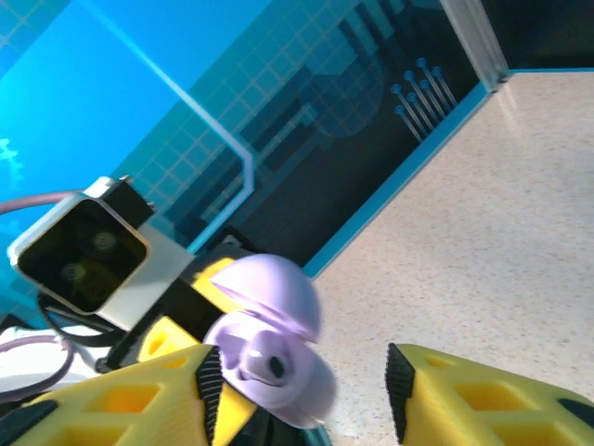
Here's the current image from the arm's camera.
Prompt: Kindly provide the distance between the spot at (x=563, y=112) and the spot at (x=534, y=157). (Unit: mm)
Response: ~97 millimeters.

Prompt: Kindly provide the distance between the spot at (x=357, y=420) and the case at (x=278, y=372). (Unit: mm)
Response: ~462 millimeters.

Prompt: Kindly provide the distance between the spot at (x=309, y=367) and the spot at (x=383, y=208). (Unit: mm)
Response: ~664 millimeters.

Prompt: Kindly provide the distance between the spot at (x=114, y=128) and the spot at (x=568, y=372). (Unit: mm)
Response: ~698 millimeters.

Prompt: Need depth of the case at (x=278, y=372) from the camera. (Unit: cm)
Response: ~9.5 centimeters.

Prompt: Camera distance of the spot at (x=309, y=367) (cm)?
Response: ~9.7 centimeters.

